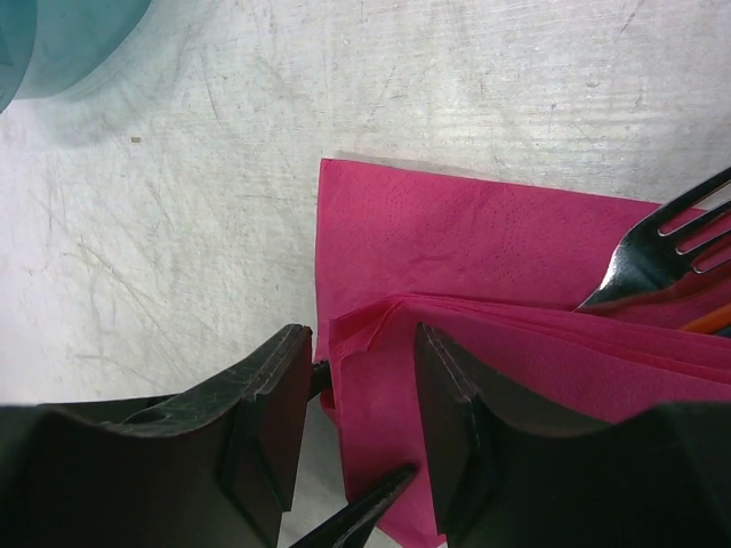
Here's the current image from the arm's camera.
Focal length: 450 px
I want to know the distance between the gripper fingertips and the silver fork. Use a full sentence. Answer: Measured from the fingertips, the silver fork is 9.3 centimeters away.
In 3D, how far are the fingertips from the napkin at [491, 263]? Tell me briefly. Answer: Distance from the fingertips to the napkin: 5.6 centimeters.
